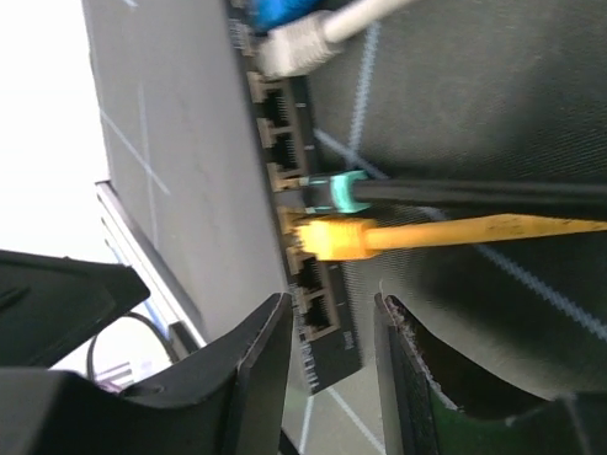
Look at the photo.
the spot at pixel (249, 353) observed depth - 99 mm
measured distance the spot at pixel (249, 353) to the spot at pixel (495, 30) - 87 mm
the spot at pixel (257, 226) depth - 170 mm
